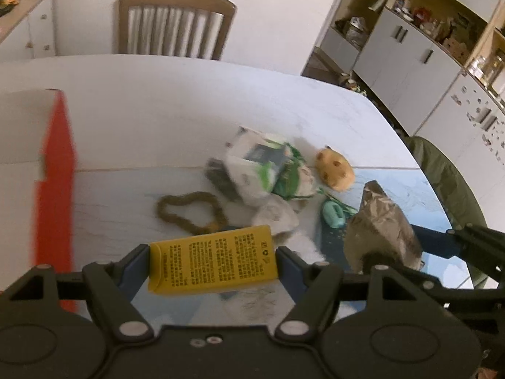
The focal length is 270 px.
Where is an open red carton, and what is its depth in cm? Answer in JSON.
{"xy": [54, 175], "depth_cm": 21.8}
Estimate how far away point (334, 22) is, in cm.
244.4
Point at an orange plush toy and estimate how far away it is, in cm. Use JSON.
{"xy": [334, 169], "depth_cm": 37.0}
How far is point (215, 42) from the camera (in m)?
1.003
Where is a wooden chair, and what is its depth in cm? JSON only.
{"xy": [175, 24], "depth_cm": 95.4}
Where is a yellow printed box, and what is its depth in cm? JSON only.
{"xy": [211, 259], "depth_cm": 13.7}
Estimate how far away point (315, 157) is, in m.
0.401
